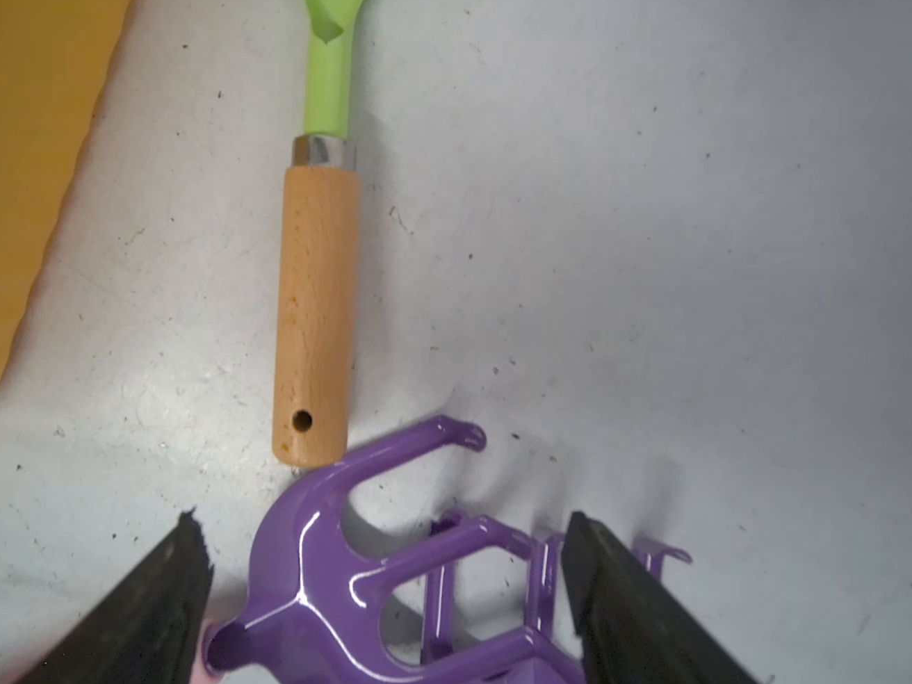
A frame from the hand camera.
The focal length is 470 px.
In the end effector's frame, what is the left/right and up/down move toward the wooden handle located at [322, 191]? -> left 2.0 centimetres and up 5.1 centimetres
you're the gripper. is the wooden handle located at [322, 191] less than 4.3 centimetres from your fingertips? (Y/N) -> N
